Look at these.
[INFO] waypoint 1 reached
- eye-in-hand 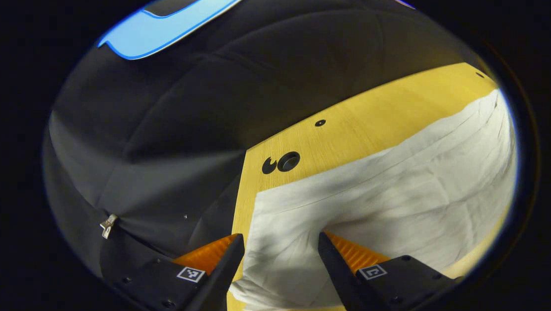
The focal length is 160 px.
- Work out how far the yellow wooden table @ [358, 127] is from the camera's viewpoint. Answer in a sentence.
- I'd say 275 millimeters.
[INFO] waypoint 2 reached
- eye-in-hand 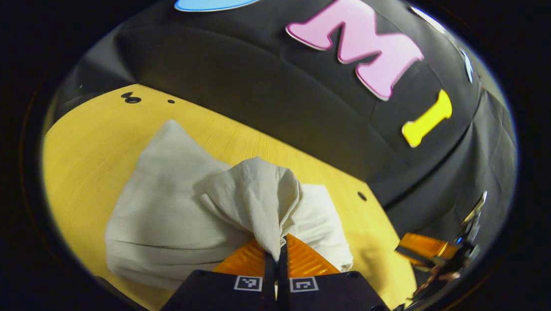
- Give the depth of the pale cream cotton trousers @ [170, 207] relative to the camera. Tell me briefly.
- Close to 120 millimeters.
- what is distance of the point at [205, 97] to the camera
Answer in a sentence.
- The depth is 341 millimeters.
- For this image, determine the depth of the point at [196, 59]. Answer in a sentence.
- That's 240 millimeters.
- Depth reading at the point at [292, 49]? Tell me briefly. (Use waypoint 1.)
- Maybe 230 millimeters.
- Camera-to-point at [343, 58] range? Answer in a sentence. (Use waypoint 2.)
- The point at [343, 58] sits about 230 millimeters away.
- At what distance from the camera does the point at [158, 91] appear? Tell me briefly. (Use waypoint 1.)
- Looks like 236 millimeters.
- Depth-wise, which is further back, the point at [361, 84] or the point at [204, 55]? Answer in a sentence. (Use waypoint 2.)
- The farther one is the point at [361, 84].
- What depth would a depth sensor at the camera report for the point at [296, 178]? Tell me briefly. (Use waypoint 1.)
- About 277 millimeters from the camera.
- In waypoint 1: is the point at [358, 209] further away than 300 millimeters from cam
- No.
